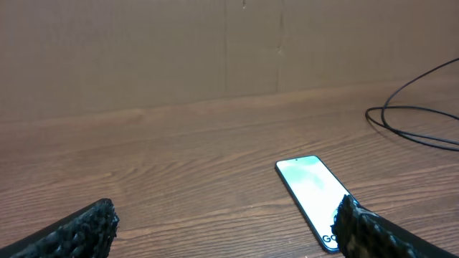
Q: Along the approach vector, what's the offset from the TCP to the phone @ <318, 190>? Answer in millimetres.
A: 179 millimetres
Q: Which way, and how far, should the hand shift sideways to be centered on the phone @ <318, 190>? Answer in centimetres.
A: 12.1 centimetres right
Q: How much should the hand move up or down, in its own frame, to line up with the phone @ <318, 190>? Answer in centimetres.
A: 14.4 centimetres down
